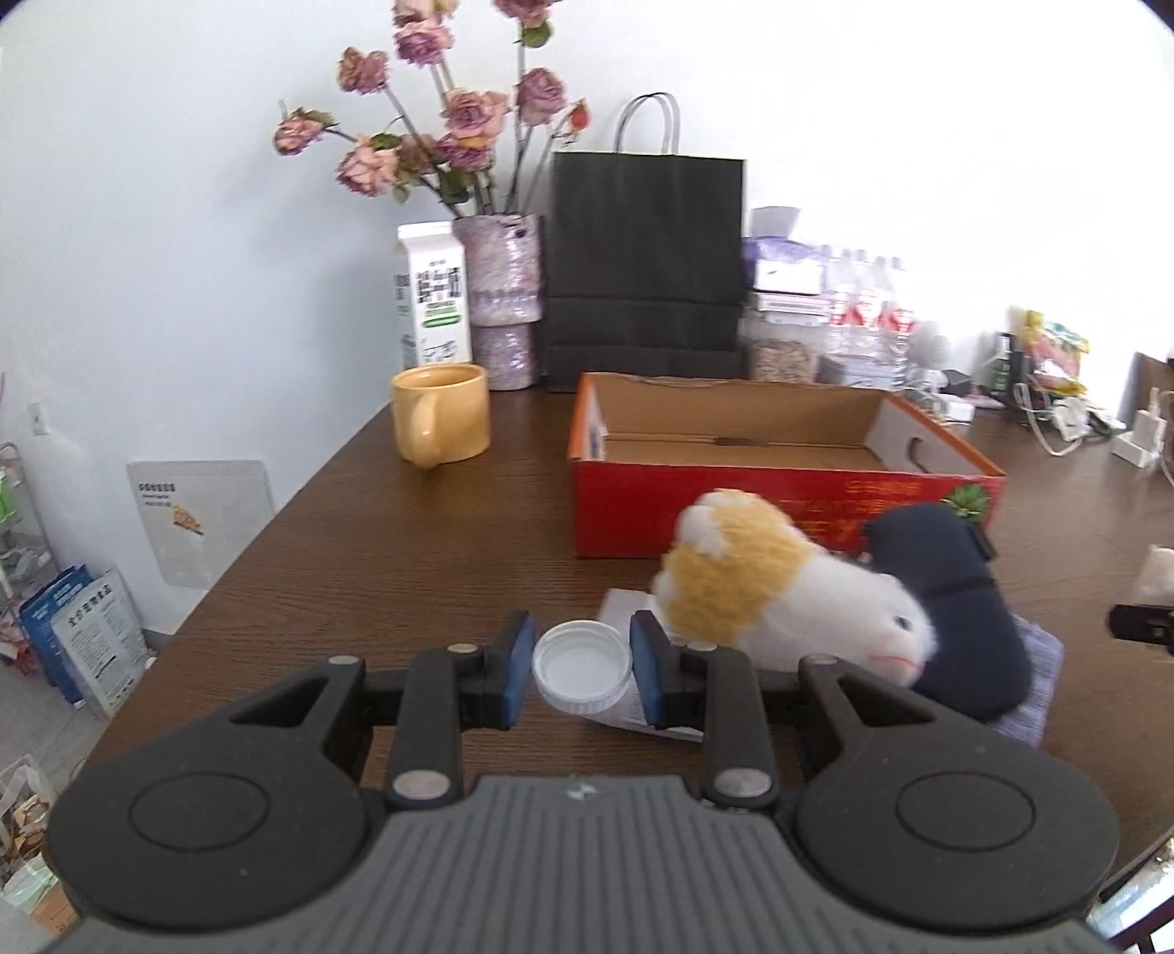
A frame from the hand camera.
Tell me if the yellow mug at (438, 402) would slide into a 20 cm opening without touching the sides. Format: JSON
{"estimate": true}

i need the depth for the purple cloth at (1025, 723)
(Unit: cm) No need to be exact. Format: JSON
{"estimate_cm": 19}

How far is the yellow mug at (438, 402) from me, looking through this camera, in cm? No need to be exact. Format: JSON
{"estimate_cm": 48}

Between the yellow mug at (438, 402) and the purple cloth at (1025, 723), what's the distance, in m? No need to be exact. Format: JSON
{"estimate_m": 0.50}

